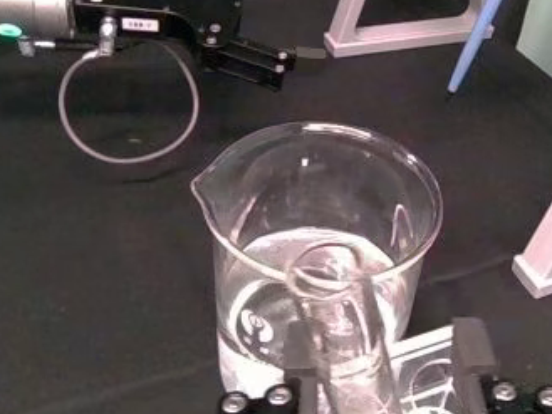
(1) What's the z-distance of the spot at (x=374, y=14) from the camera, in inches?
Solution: about 24.6 in
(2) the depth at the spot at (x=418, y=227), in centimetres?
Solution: about 27.1 cm
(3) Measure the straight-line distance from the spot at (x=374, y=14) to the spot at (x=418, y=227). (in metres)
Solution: about 0.405 m
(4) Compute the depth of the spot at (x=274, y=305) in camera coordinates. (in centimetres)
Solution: about 24.9 cm
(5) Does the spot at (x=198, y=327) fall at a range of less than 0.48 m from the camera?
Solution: yes
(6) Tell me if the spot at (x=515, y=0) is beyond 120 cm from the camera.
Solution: no
